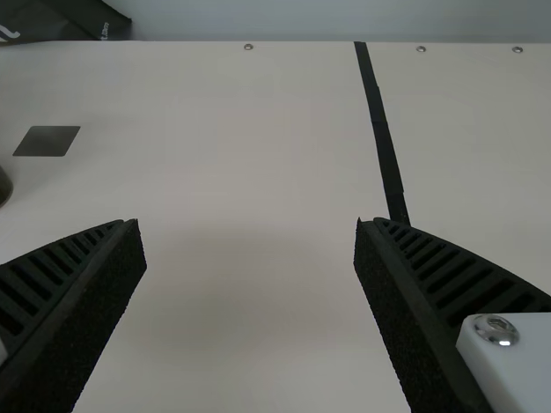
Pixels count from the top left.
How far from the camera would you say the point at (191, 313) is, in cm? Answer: 27 cm.
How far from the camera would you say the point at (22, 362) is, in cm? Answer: 7 cm.
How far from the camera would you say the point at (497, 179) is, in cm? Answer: 36 cm.
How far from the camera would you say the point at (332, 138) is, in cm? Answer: 39 cm.
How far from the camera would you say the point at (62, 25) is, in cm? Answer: 47 cm.
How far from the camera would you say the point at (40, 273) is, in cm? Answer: 9 cm.
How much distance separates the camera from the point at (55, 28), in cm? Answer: 47 cm.
